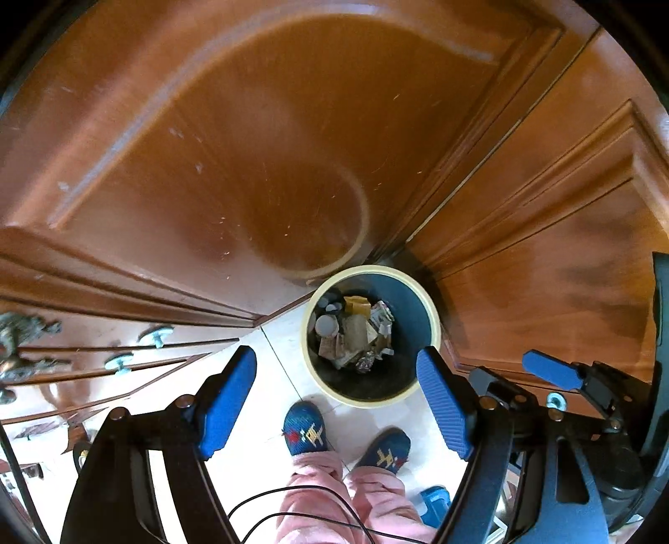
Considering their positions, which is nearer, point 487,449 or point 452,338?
point 487,449

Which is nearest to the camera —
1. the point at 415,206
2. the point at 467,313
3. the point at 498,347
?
the point at 415,206

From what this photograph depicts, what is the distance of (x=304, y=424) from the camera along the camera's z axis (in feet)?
1.740

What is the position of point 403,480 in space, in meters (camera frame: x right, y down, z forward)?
(0.198, 0.557, 0.552)

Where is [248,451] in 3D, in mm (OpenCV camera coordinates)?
(-226, 448, 551)

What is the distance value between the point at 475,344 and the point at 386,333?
0.212 m

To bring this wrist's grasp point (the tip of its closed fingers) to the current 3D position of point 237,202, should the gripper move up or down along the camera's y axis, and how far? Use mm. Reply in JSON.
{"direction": "up", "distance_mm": 73}

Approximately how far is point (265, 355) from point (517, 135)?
0.629 meters

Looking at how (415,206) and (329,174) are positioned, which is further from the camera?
(415,206)

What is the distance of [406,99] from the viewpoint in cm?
9.6

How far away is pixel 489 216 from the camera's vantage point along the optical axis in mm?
257

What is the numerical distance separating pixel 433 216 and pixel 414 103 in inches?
11.38

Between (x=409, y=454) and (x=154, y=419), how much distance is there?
709mm

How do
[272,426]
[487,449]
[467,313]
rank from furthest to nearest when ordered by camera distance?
[272,426], [467,313], [487,449]

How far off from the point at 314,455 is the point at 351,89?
1.971 feet

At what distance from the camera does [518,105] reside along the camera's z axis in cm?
12.6

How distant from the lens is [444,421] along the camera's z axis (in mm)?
77

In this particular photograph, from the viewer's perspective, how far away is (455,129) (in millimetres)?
144

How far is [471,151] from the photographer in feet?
0.630

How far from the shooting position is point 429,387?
0.313ft

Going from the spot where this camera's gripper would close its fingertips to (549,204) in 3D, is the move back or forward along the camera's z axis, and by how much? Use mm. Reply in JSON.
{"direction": "forward", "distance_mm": 38}

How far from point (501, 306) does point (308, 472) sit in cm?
46.3

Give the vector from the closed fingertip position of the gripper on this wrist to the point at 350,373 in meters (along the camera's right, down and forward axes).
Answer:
(0.038, 0.172, 0.431)

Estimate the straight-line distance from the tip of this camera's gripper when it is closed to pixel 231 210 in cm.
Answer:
8.7

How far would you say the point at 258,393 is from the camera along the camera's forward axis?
0.580 m

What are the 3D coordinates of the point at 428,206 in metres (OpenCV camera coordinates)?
(0.130, -0.104, 0.325)

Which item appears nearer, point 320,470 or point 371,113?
point 371,113
